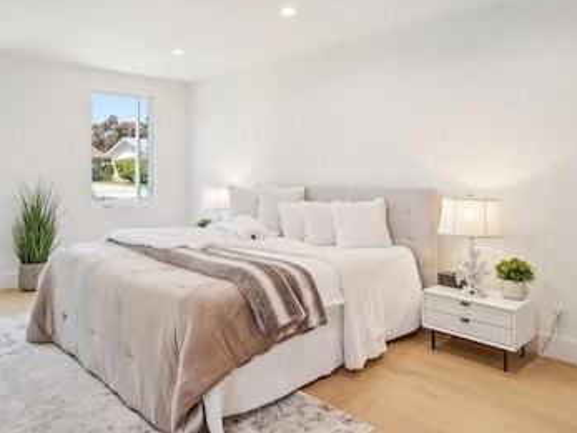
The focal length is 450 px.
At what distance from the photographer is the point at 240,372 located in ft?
7.96

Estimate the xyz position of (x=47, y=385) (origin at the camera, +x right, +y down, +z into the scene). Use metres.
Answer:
(-1.46, 1.00, 2.74)

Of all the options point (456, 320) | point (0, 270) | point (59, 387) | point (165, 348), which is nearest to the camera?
point (165, 348)

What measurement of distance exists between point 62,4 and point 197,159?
3187 millimetres

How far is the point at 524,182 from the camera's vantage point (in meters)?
3.31

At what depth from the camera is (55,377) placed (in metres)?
2.84

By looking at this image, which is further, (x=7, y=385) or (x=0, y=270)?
(x=0, y=270)

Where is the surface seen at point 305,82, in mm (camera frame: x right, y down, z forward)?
(167, -1460, 4681)

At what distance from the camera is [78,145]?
204 inches

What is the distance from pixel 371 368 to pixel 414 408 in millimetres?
516

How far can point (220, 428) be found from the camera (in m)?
2.17

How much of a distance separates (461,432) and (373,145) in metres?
2.47

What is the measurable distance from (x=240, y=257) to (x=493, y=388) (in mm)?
1698

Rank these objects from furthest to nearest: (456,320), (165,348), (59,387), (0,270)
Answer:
(0,270)
(456,320)
(59,387)
(165,348)

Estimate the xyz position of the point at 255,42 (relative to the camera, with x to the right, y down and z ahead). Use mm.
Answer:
(-333, -1703, 4153)

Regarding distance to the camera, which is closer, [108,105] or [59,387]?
[59,387]

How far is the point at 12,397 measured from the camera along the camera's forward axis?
260 centimetres

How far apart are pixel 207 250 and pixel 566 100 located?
8.79 ft

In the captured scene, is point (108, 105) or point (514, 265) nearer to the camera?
point (514, 265)

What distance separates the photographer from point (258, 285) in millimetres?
2488

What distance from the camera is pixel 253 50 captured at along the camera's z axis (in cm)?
445

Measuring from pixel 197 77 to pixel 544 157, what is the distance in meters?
4.18

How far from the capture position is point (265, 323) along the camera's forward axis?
242 centimetres
